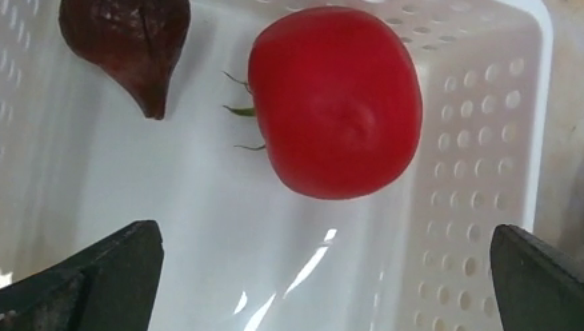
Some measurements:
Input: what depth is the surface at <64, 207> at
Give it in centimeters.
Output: 24.8
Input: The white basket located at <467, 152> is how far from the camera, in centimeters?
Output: 26.7
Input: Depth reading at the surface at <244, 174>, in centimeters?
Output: 27.5
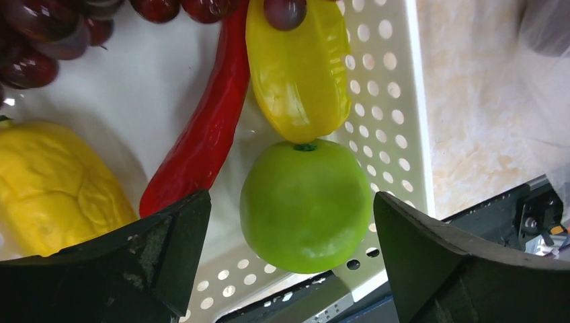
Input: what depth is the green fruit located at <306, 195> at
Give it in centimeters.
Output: 14.7
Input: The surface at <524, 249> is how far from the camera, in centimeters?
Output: 39.1
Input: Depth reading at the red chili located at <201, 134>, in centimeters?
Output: 15.2
